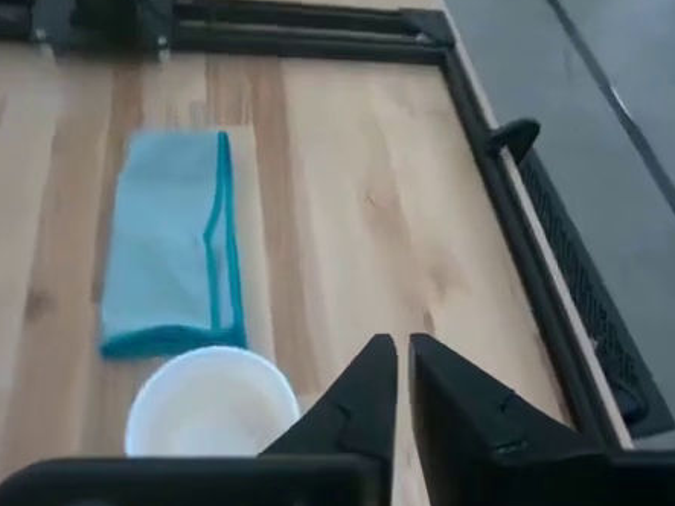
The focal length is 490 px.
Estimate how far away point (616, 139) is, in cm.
206.0
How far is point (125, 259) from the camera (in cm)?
36.9
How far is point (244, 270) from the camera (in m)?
0.403
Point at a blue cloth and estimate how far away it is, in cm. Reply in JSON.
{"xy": [172, 291], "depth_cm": 36.1}
